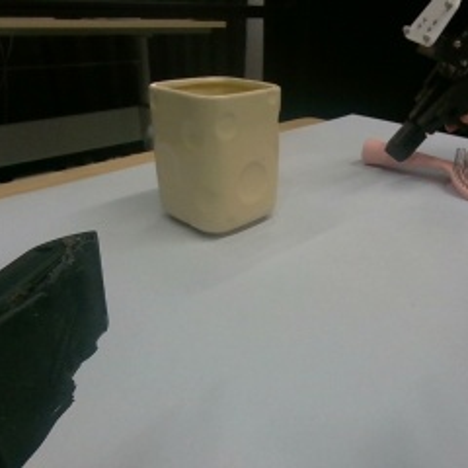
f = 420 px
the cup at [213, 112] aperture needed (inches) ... 3.9
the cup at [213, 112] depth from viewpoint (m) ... 0.287
